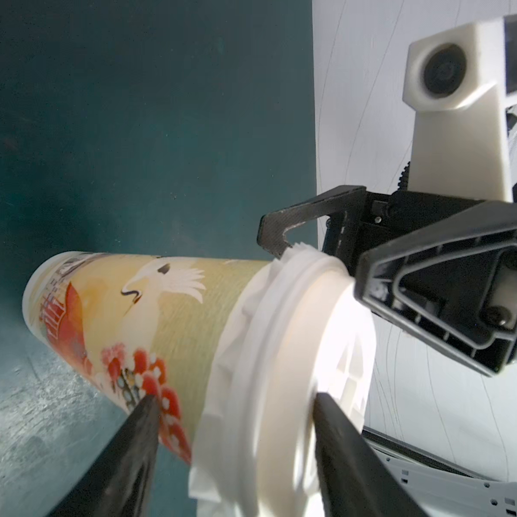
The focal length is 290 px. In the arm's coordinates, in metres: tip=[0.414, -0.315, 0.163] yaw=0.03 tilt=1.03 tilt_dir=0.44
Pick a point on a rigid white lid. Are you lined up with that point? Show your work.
Rigid white lid: pixel (300, 341)
Spot straight below the gripper: (47, 330)
Offset right in the image ≈ -0.001 m
Offset up in the image ≈ 0.029 m (measured in the arm's xy plane; from this camera angle, the point appears below the landing spot)
Image right, in the arm's axes = (cos(yaw), sin(yaw)) = (cos(0.03), sin(0.03)) = (1.000, 0.030)
Image up, in the arm's axes = (-sin(yaw), cos(yaw)) = (-0.030, 1.000)
Move = offset right × image right + offset up × image up = -0.001 × (1.000, 0.030) + 0.029 × (-0.030, 1.000) = (-0.002, 0.029) m
Goal = tip + move = (0.414, -0.315) + (-0.002, 0.029) = (0.412, -0.286) m
Length of the move = √((-0.002)² + 0.029²) = 0.029 m
Lined up (within 0.02 m)? 0.029 ≥ 0.02, so no
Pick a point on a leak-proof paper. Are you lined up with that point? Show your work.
Leak-proof paper: pixel (219, 393)
Spot straight below the gripper: (47, 330)
Offset right in the image ≈ -0.016 m (measured in the arm's xy plane; from this camera angle, the point appears right of the landing spot)
Offset up in the image ≈ 0.016 m (measured in the arm's xy plane; from this camera angle, the point appears below the landing spot)
Image right, in the arm's axes = (cos(yaw), sin(yaw)) = (cos(0.03), sin(0.03)) = (1.000, 0.030)
Image up, in the arm's axes = (-sin(yaw), cos(yaw)) = (-0.030, 1.000)
Move = offset right × image right + offset up × image up = -0.016 × (1.000, 0.030) + 0.016 × (-0.030, 1.000) = (-0.016, 0.016) m
Goal = tip + move = (0.414, -0.315) + (-0.016, 0.016) = (0.398, -0.299) m
Length of the move = √((-0.016)² + 0.016²) = 0.023 m
Lined up (within 0.02 m)? 0.023 ≥ 0.02, so no
